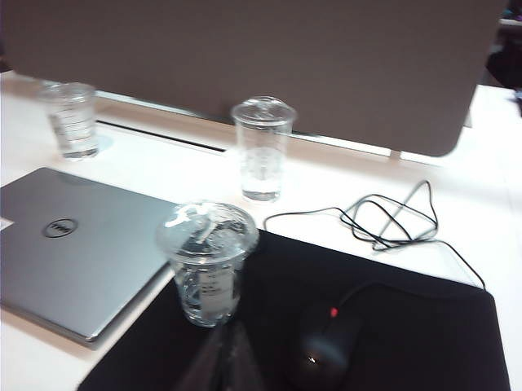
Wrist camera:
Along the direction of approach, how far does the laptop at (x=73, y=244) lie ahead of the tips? 29.5 cm
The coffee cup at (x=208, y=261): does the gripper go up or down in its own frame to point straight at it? down
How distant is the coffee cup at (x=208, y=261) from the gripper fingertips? 22.9 cm
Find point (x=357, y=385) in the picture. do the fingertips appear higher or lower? higher
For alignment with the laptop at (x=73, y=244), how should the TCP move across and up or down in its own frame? 23.6 cm to the left / 21.4 cm down
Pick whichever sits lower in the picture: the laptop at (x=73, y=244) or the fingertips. the fingertips
